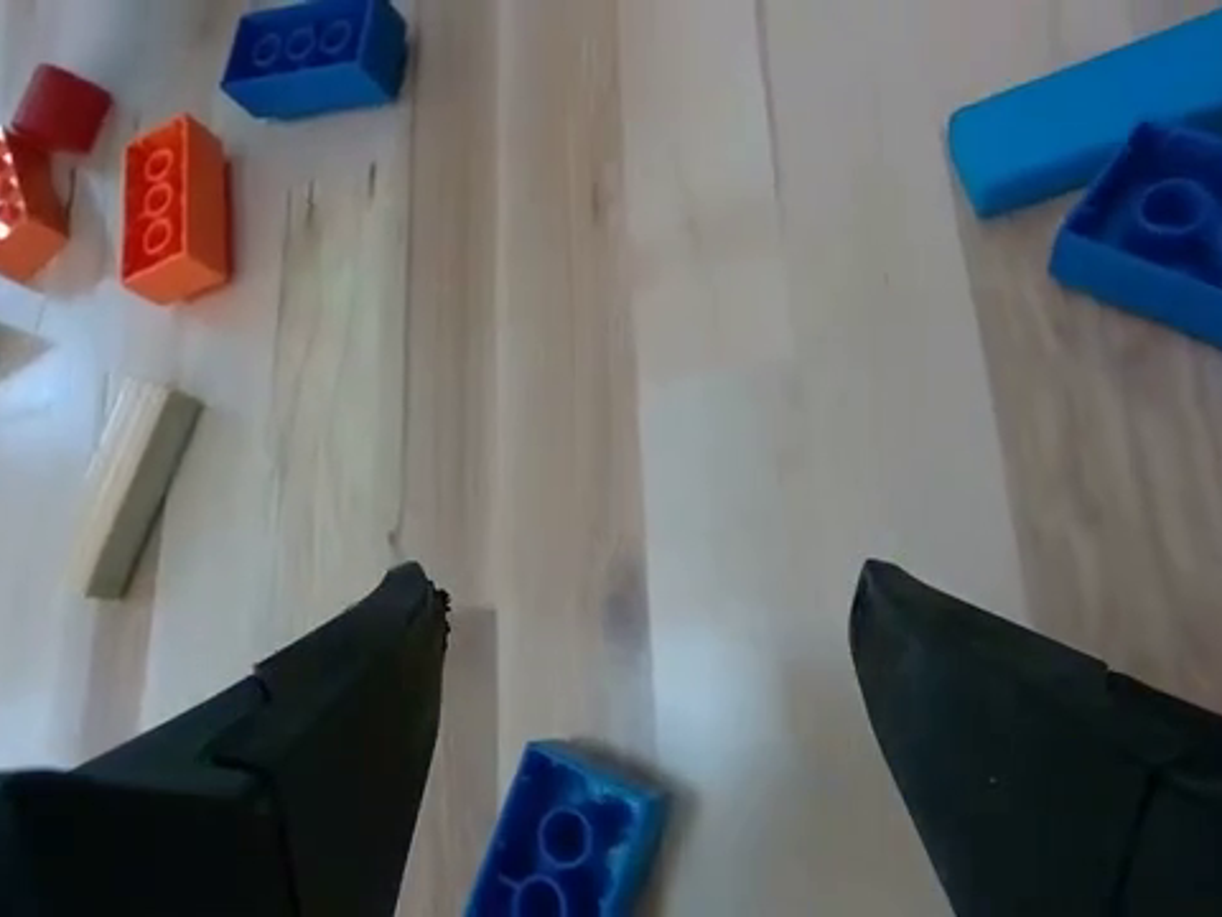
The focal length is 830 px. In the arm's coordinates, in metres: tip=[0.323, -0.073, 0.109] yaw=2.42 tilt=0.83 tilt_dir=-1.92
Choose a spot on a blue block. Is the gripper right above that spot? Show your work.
Blue block: pixel (581, 816)
Spot straight below the gripper: (771, 705)
Error right in the picture ≈ -0.041 m
Error up in the picture ≈ -0.024 m
Picture right, in the arm's axes = (cos(yaw), sin(yaw)) = (cos(2.42), sin(2.42)) = (-0.751, 0.661)
Picture up, in the arm's axes = (-sin(yaw), cos(yaw)) = (-0.661, -0.751)
Move = error right × picture right + error up × picture up = -0.041 × (-0.751, 0.661) + (-0.024) × (-0.661, -0.751) = (0.047, -0.009) m
New position = tip + move = (0.323, -0.073) + (0.047, -0.009) = (0.370, -0.082) m
Length of the move = √(0.047² + (-0.009)²) = 0.048 m
Lined up (within 0.02 m)? 0.048 ≥ 0.02, so no
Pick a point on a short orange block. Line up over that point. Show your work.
Short orange block: pixel (174, 179)
Spot straight below the gripper: (771, 705)
Error right in the picture ≈ -0.195 m
Error up in the picture ≈ 0.194 m
Picture right, in the arm's axes = (cos(yaw), sin(yaw)) = (cos(2.42), sin(2.42)) = (-0.751, 0.661)
Picture up, in the arm's axes = (-sin(yaw), cos(yaw)) = (-0.661, -0.751)
Move = error right × picture right + error up × picture up = -0.195 × (-0.751, 0.661) + 0.194 × (-0.661, -0.751) = (0.018, -0.275) m
New position = tip + move = (0.323, -0.073) + (0.018, -0.275) = (0.341, -0.348) m
Length of the move = √(0.018² + (-0.275)²) = 0.276 m
Lined up to begin with (within 0.02 m)? 0.276 ≥ 0.02, so no
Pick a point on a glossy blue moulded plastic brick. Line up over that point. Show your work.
Glossy blue moulded plastic brick: pixel (316, 54)
Spot straight below the gripper: (771, 705)
Error right in the picture ≈ -0.131 m
Error up in the picture ≈ 0.224 m
Picture right, in the arm's axes = (cos(yaw), sin(yaw)) = (cos(2.42), sin(2.42)) = (-0.751, 0.661)
Picture up, in the arm's axes = (-sin(yaw), cos(yaw)) = (-0.661, -0.751)
Move = error right × picture right + error up × picture up = -0.131 × (-0.751, 0.661) + 0.224 × (-0.661, -0.751) = (-0.050, -0.255) m
New position = tip + move = (0.323, -0.073) + (-0.050, -0.255) = (0.273, -0.328) m
Length of the move = √((-0.050)² + (-0.255)²) = 0.260 m
Lined up to begin with (within 0.02 m)? 0.260 ≥ 0.02, so no
